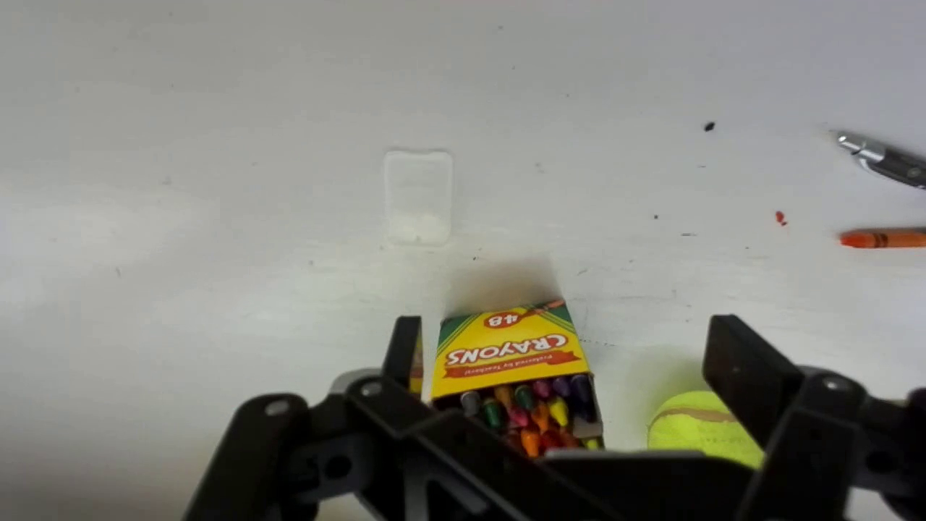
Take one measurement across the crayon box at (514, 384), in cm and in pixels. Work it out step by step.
Real size ≈ 6.8 cm
Edges: (432, 398), (590, 372)
Size in pixels = √((590 − 432)² + (398 − 372)²) = 160 px
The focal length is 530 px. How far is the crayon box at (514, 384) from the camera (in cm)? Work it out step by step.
Depth = focal length × real size ÷ size in pixels = 530 × 6.8 ÷ 160 = 22.5 cm
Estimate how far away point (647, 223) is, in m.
0.29
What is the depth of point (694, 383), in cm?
31.9
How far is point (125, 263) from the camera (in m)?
0.31
